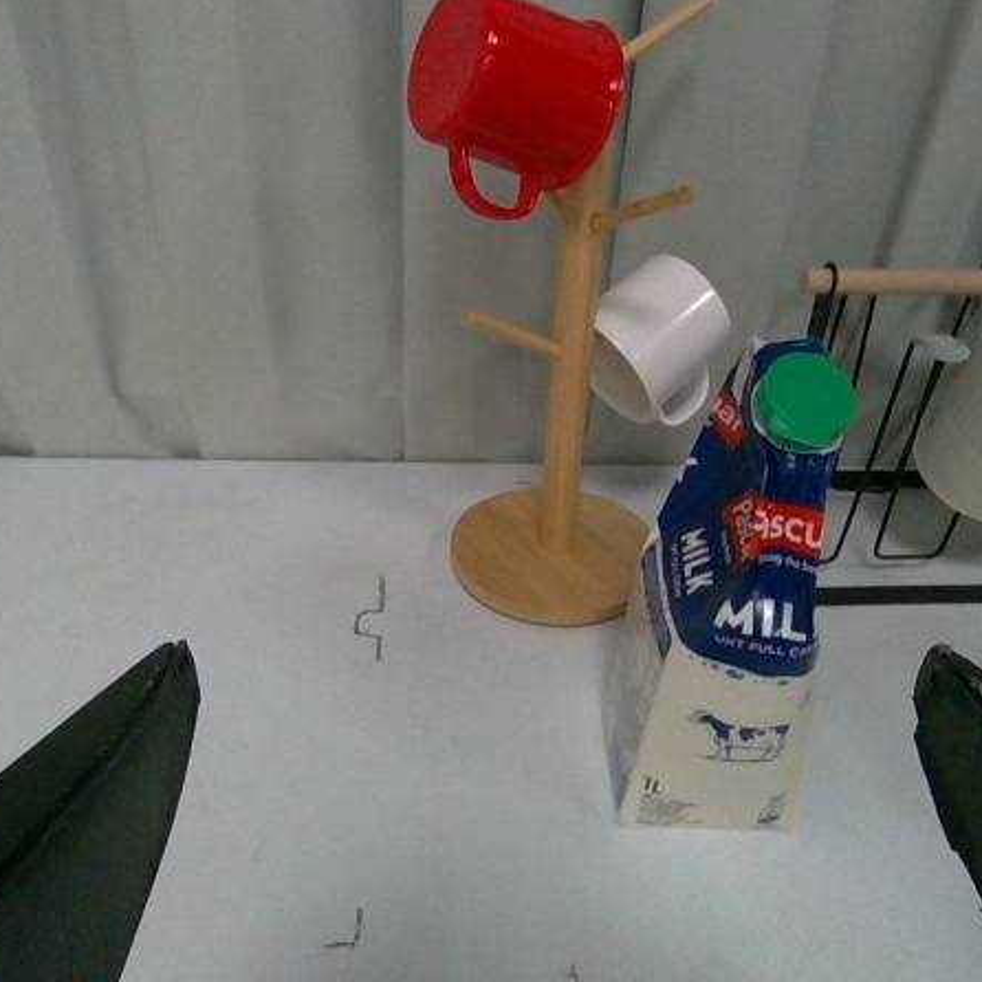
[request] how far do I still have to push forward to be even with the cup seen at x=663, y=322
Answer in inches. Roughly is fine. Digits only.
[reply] 14
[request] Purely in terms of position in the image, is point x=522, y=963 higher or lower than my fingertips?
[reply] lower
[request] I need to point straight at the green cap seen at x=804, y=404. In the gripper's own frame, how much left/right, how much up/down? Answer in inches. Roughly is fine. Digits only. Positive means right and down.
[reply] (4, 2)
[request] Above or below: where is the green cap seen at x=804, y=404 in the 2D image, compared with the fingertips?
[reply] above
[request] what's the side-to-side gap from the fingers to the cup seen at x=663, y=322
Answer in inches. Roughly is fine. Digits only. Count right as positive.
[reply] 4
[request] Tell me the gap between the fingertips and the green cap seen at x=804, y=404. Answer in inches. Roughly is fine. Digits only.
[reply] 8
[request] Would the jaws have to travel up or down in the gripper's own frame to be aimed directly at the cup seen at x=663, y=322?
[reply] down
